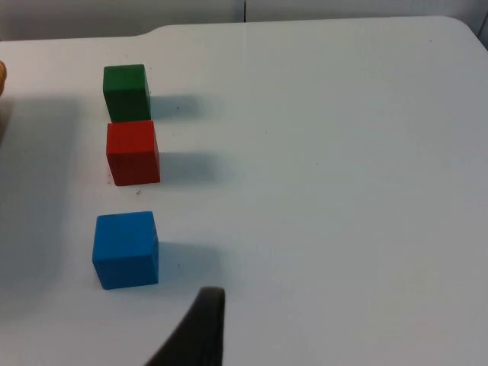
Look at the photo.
1. If the red cube at 133,155 were knocked straight sideways toward the closer of the photo's left and right edges, which edge would it head for, right or left?
left
2. Sliding the blue cube at 126,253 straight sideways out of the frame, which way is the shorter trip, left or right?
left
